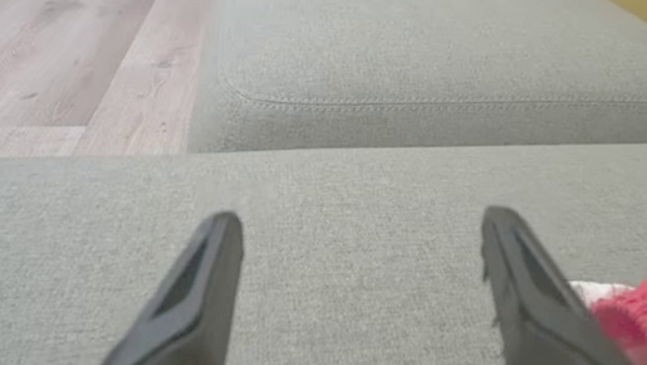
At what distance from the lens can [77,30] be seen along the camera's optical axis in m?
1.67

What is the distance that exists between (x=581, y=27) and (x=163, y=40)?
121.5 cm

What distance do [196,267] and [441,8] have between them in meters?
0.63

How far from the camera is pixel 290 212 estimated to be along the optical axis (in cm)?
32.0

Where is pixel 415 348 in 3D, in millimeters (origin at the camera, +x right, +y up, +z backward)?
(35, -63, -232)

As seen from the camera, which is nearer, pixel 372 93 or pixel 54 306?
pixel 54 306

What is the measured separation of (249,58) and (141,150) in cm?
58.2

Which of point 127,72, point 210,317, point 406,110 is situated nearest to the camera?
point 210,317

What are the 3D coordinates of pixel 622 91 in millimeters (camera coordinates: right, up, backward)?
(288, 88, -574)

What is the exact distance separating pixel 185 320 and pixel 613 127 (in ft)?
1.88

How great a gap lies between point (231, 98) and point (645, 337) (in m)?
0.45

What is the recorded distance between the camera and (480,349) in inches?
9.06

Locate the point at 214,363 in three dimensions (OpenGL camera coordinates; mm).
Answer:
(-15, -25, -85)

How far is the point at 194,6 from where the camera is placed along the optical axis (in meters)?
1.92

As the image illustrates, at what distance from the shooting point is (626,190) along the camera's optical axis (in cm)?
33.9

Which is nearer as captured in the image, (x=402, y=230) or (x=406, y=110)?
(x=402, y=230)

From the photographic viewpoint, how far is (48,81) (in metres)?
1.38

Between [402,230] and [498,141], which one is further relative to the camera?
[498,141]

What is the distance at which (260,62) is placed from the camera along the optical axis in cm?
58.9

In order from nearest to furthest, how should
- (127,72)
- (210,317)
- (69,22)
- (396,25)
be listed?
(210,317), (396,25), (127,72), (69,22)

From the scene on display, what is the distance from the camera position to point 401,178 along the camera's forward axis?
0.35 m

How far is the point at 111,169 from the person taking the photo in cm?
37.0

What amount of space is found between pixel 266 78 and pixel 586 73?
1.010 feet
